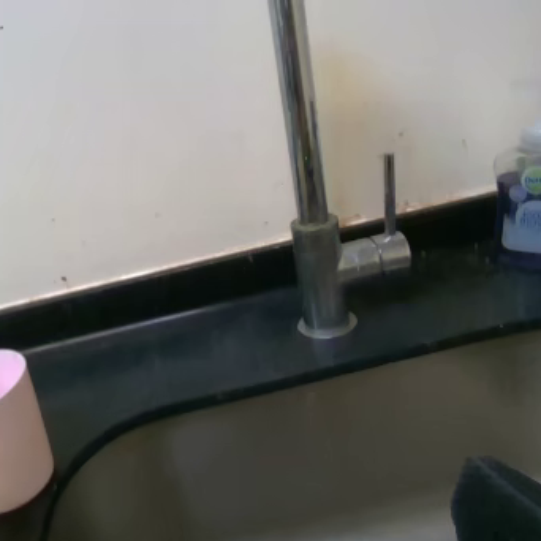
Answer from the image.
The forward offset of the faucet from the gripper's fingertips along the gripper's axis is 0.268 metres.
To line the gripper up with the faucet, it needs to move 0.090 metres to the right.
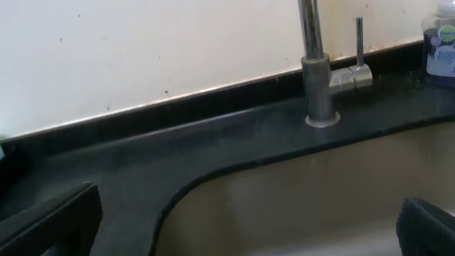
The forward offset of the faucet from the gripper's fingertips along the gripper's axis is 0.268 metres.
To line the gripper up with the soap bottle, it needs to move 0.254 metres to the right.
